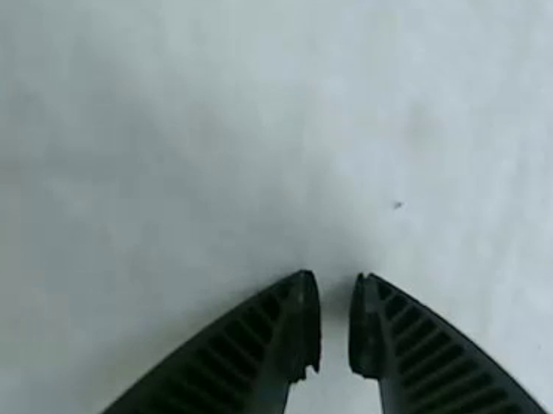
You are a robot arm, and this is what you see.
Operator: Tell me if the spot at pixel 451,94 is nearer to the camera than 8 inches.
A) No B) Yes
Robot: B)
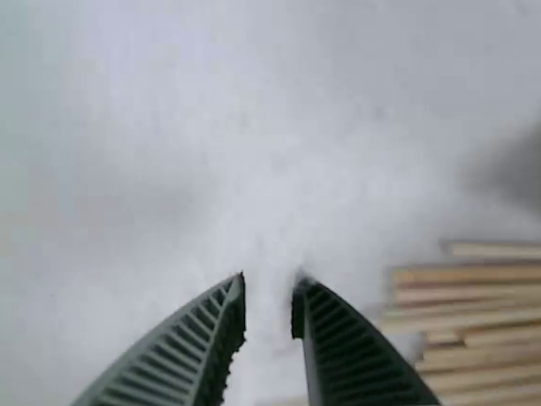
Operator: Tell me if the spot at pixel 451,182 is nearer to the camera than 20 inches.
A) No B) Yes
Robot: B)
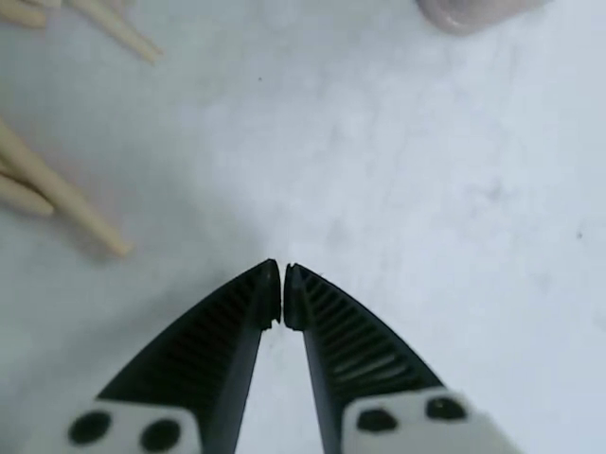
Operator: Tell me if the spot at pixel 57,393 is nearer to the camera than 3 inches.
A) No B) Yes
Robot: A)
